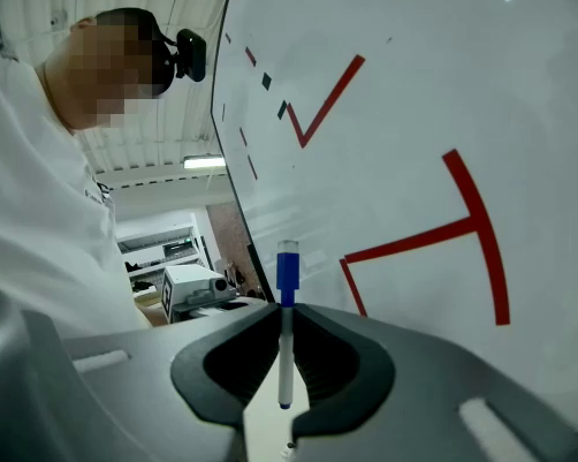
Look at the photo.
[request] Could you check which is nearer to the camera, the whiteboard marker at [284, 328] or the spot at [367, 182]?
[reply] The whiteboard marker at [284, 328].
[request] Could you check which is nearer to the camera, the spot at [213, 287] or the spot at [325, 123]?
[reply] The spot at [325, 123].
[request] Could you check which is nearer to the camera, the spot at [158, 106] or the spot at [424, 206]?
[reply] The spot at [424, 206].
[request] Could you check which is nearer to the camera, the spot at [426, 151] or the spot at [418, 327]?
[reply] The spot at [426, 151].
